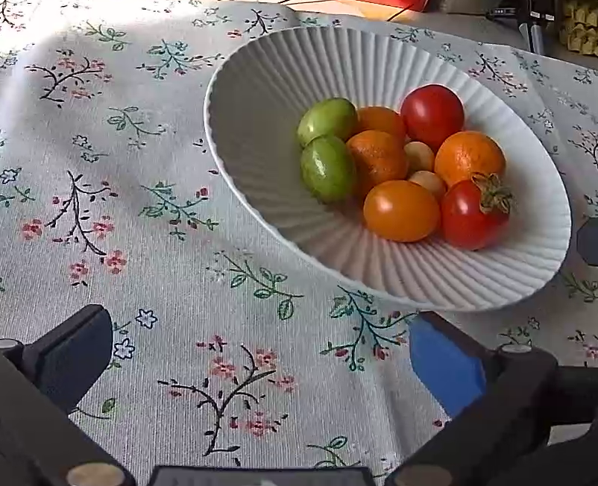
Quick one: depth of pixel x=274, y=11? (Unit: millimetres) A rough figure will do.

About 392 mm.

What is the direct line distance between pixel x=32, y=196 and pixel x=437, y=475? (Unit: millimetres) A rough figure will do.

About 239 mm.

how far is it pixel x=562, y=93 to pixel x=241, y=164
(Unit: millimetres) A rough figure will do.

About 335 mm.

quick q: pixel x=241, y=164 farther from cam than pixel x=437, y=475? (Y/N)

Y.

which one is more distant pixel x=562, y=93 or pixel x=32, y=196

Pixel x=562, y=93.

